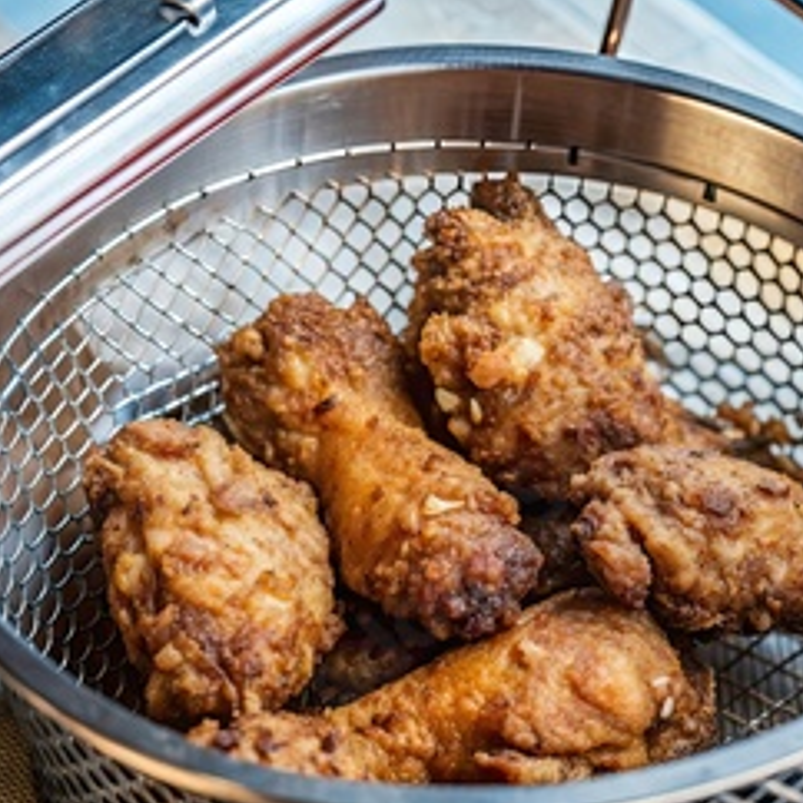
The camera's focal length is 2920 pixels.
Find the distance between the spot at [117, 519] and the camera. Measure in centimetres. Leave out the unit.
64

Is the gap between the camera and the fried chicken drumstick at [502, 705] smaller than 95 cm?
Yep

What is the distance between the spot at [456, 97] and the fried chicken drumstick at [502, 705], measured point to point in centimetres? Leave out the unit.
17

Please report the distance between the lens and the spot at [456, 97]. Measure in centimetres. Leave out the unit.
71

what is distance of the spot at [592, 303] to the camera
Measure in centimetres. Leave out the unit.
68

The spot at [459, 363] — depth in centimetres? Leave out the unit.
67

